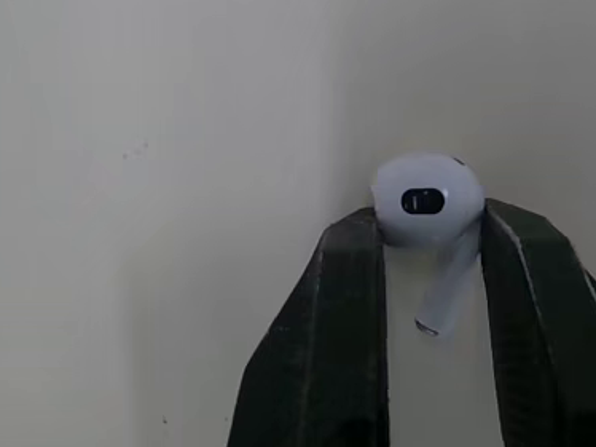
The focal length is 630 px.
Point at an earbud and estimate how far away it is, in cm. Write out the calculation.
Location: (429, 198)
Opposite edges: (411, 155), (464, 296)
Apparent span = sqrt((464 - 411)**2 + (296 - 155)**2) = 151 px
Actual span ~ 2.4 cm
Depth = focal length * actual span / apparent span = 630 * 2.4 / 151 = 10.0 cm
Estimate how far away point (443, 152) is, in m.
0.101
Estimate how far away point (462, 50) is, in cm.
9.8
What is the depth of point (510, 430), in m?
0.078
